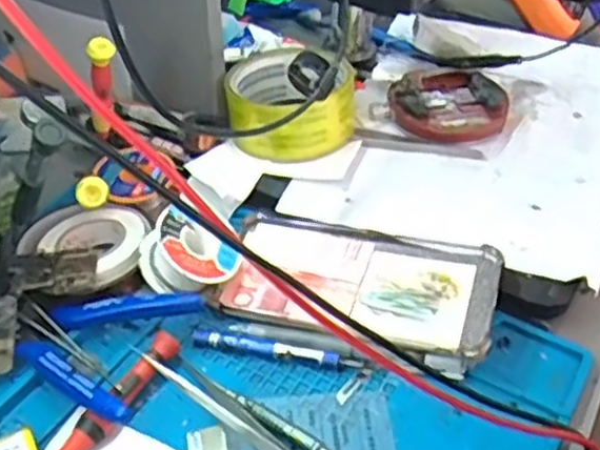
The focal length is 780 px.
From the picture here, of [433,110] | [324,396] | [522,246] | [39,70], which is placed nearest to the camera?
[324,396]

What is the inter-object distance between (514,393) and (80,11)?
39.9 centimetres

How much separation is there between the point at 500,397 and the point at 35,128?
37.6 centimetres

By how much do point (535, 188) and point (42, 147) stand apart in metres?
0.35

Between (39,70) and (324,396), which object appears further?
(39,70)

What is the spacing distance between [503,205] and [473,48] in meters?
0.17

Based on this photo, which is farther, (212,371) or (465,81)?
(465,81)

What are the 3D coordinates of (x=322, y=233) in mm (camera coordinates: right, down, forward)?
(14, 6, 493)

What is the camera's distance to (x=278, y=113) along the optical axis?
0.51 meters

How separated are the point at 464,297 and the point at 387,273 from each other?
0.05m

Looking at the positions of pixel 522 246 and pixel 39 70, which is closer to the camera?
pixel 522 246

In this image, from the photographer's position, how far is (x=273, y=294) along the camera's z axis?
46.5cm

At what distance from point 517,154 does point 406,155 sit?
0.254 ft

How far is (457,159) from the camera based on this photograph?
1.772ft

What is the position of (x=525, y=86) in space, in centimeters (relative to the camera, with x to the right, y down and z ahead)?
(17.6, -10.8, 60.4)

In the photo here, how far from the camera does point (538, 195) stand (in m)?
0.52

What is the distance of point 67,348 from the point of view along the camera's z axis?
1.392ft

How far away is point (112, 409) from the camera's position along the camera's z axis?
38.5 cm

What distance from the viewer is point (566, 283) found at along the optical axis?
1.509 ft

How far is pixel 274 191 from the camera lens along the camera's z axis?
1.728 ft

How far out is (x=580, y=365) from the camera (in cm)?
44.1

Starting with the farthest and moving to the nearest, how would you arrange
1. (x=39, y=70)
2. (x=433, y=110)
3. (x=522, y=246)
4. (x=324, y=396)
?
(x=39, y=70)
(x=433, y=110)
(x=522, y=246)
(x=324, y=396)

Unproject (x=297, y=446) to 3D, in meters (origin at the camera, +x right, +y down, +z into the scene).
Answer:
(-0.001, 0.111, 0.396)
